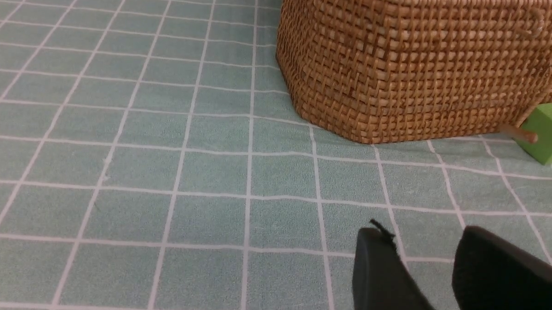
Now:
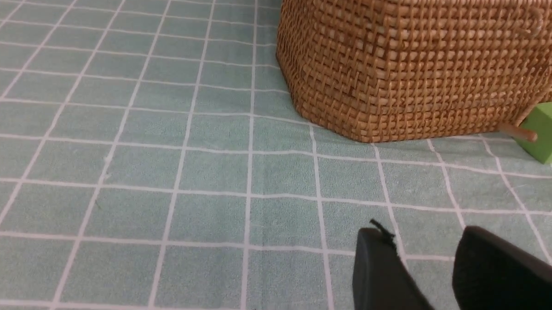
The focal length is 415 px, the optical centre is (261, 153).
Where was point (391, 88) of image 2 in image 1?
[391, 89]
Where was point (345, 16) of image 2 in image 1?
[345, 17]
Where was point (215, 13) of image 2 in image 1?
[216, 13]
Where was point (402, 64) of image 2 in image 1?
[402, 65]
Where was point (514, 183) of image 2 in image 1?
[515, 185]
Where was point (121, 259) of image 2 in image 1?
[120, 261]
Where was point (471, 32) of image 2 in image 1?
[471, 33]
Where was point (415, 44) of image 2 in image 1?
[415, 45]
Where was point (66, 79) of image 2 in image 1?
[65, 80]
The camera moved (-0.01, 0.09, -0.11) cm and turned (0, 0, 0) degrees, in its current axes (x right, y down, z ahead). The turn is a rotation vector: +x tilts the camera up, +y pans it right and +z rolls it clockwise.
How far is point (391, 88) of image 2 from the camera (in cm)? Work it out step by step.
Same point in image 1: (391, 89)
Lens distortion: small
Without the rotation = (391, 89) rotated by (0, 0, 0) degrees = (391, 89)
Disparity in y = 89 - 88 = 1 px, too small to triangulate
Depth by eye ≈ 28.9 cm
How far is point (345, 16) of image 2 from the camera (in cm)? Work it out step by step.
Same point in image 1: (345, 17)
Lens distortion: small
Without the rotation = (345, 17) rotated by (0, 0, 0) degrees = (345, 17)
Disparity in y = 17 - 16 = 1 px, too small to triangulate
Depth by eye ≈ 27.3 cm
